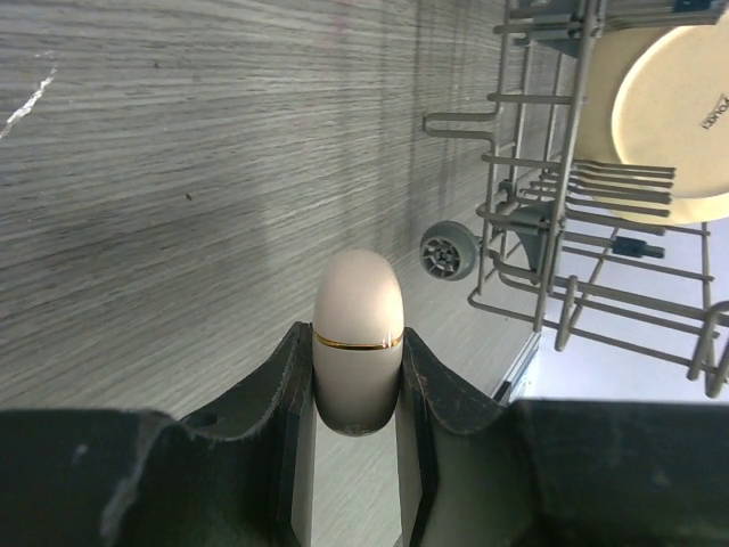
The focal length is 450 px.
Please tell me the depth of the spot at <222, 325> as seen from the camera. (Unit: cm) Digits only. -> 16.2
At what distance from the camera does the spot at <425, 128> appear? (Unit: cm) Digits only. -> 24.9
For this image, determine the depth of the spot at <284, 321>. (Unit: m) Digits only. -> 0.191
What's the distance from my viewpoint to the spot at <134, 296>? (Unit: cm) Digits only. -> 13.0
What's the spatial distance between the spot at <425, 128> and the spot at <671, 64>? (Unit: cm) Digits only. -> 22.3
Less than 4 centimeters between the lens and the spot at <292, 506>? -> No.
